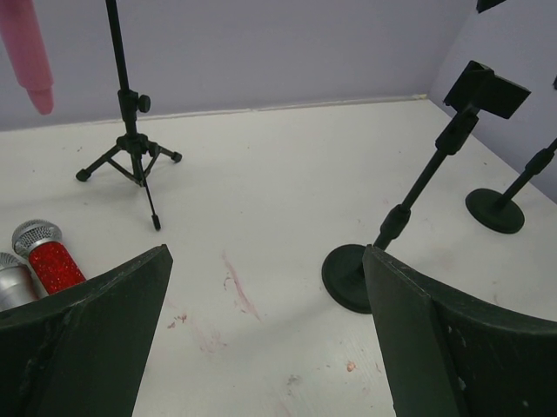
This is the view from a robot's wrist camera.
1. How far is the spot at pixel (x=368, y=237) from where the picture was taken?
Estimated at 55.7 cm.
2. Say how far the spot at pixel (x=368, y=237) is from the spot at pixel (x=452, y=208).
About 21.4 cm, straight-line.
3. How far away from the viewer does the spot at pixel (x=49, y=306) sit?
Its depth is about 8.4 cm.
